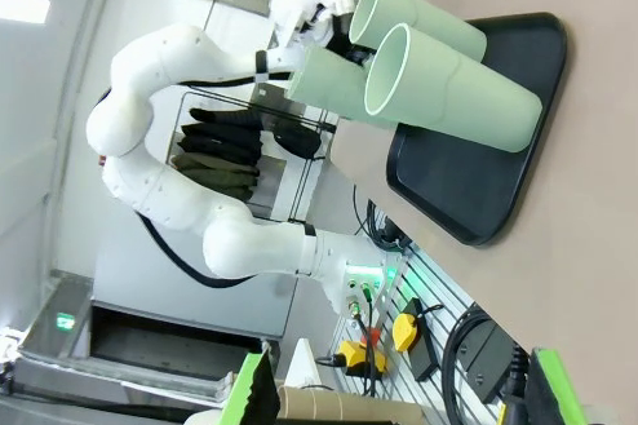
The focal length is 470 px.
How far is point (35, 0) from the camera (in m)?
2.119
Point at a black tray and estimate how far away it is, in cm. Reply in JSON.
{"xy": [463, 184], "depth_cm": 54.9}
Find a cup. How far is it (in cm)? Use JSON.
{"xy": [422, 84], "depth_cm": 37.4}
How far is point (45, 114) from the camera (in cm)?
310.2
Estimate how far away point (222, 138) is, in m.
3.840
